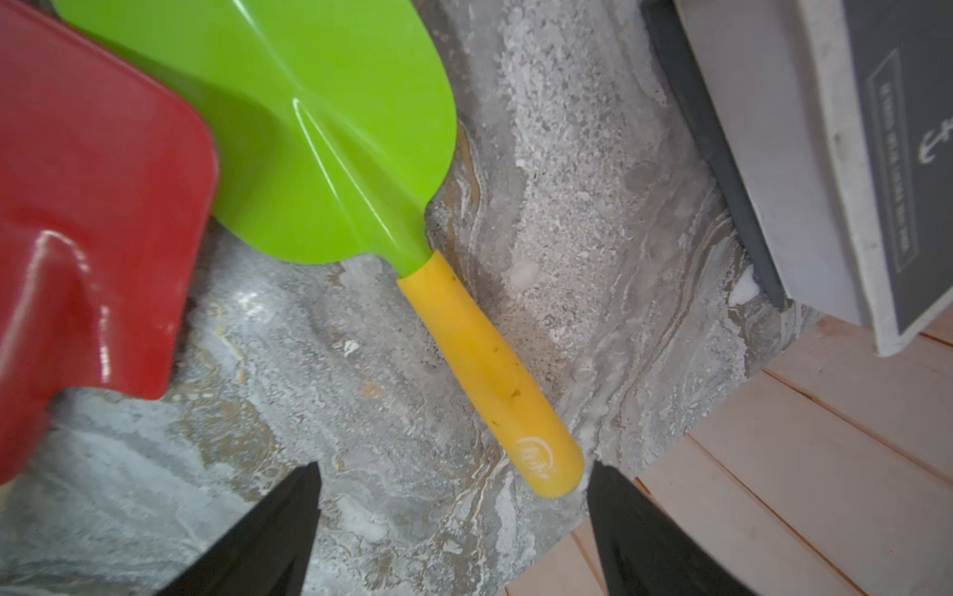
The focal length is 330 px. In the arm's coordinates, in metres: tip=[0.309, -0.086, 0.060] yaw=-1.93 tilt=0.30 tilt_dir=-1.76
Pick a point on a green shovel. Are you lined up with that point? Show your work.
Green shovel: at (309, 128)
Spot straight below the gripper: (424, 375)
Gap right in the picture: about -0.030 m
Gap up in the picture: about 0.087 m
Picture right, in the arm's axes = (cos(yaw), sin(yaw)) = (cos(-1.93), sin(-1.93)) = (-0.352, -0.936)
Picture up, in the arm's axes = (-sin(yaw), cos(yaw)) = (0.936, -0.352)
Move = gap right * picture right + gap up * picture up = -0.030 * (-0.352, -0.936) + 0.087 * (0.936, -0.352) = (0.092, -0.003) m
New position = tip + move = (0.309, -0.086) + (0.092, -0.003) = (0.401, -0.089) m
Distance to move = sqrt(0.092^2 + (-0.003)^2) = 0.092 m
Lined up (within 0.02 m)? 0.092 >= 0.02, so no
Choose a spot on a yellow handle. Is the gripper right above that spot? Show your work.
Yellow handle: at (490, 372)
Spot straight below the gripper: (424, 375)
Gap right in the picture: about 0.018 m
Gap up in the picture: about 0.017 m
Picture right, in the arm's axes = (cos(yaw), sin(yaw)) = (cos(-1.93), sin(-1.93)) = (-0.352, -0.936)
Picture up, in the arm's axes = (-sin(yaw), cos(yaw)) = (0.936, -0.352)
Move = gap right * picture right + gap up * picture up = 0.018 * (-0.352, -0.936) + 0.017 * (0.936, -0.352) = (0.010, -0.023) m
New position = tip + move = (0.309, -0.086) + (0.010, -0.023) = (0.319, -0.109) m
Distance to move = sqrt(0.010^2 + (-0.023)^2) = 0.025 m
Lined up (within 0.02 m)? 0.025 >= 0.02, so no
